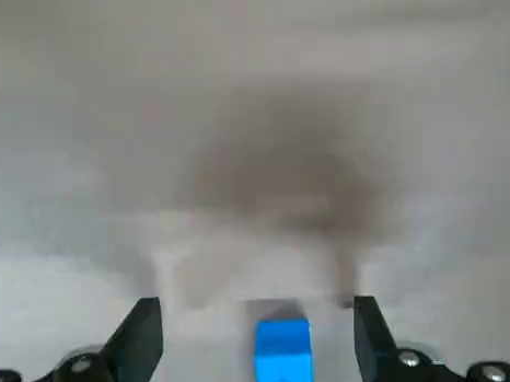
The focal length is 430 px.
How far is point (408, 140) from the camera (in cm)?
14.8
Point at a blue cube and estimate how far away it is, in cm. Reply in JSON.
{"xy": [285, 365], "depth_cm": 14.2}
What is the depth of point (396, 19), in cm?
13.9
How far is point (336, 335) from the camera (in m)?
0.164
